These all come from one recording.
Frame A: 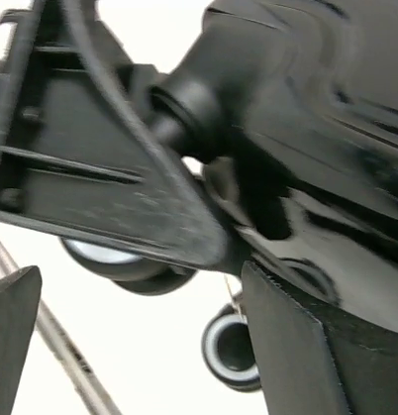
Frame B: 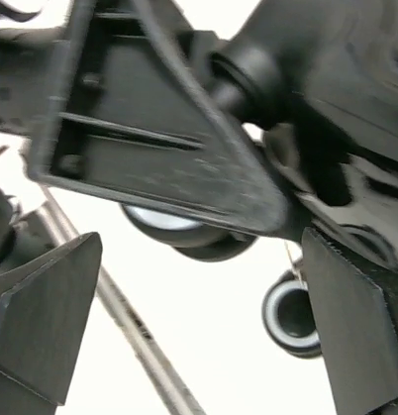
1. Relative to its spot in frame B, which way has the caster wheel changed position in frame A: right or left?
left
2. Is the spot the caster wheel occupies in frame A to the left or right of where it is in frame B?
left
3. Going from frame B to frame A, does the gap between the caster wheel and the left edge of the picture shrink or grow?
shrink
